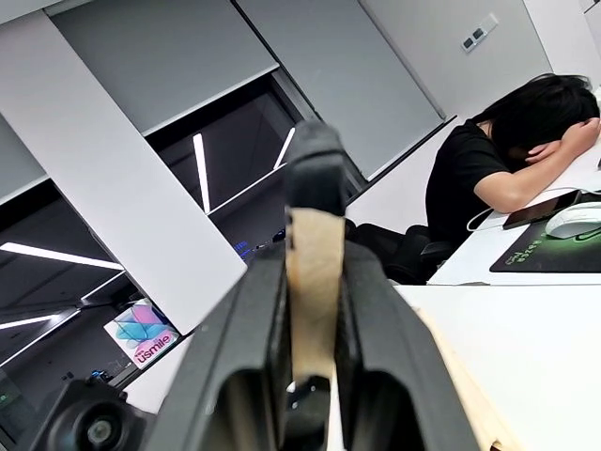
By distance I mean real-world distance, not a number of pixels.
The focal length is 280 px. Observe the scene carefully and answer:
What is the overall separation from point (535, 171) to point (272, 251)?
965 millimetres

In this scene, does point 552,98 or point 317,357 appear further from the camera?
point 552,98

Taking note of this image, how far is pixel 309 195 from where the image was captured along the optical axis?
0.06 meters

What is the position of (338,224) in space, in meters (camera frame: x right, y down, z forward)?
(0.007, -0.003, 0.064)

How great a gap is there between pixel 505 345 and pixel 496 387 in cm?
7.5

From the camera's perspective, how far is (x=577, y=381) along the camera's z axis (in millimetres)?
318

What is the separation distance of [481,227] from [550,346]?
52.5 centimetres

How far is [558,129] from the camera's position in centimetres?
84.1

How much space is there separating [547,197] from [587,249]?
11.87 inches

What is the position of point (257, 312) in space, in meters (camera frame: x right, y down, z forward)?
(-0.011, 0.016, 0.063)

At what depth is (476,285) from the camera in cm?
61.0

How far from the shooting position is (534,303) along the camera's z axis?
0.46 m

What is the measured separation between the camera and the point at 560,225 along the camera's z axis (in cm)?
55.6

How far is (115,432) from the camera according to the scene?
0.17m

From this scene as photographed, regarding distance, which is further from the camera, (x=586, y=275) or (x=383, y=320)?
(x=586, y=275)

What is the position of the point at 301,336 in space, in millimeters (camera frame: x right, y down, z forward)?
(-1, 27, 76)

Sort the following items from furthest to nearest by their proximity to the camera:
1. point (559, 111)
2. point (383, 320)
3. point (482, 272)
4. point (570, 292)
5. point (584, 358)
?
point (559, 111), point (482, 272), point (570, 292), point (584, 358), point (383, 320)

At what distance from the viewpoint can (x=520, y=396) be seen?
0.35m

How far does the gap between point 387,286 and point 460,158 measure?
1.02 metres

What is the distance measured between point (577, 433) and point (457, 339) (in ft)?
0.75

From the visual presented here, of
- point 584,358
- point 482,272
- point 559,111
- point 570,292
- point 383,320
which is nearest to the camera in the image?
point 383,320

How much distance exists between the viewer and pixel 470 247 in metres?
0.78

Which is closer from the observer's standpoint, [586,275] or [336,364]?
[336,364]
